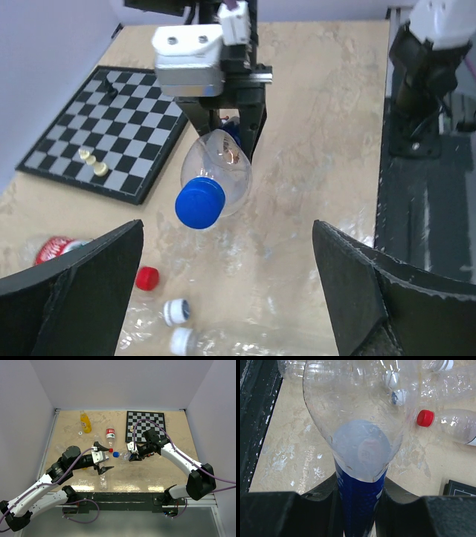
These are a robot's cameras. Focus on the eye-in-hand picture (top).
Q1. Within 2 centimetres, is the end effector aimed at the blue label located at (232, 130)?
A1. no

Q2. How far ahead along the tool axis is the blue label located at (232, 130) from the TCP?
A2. 14 centimetres

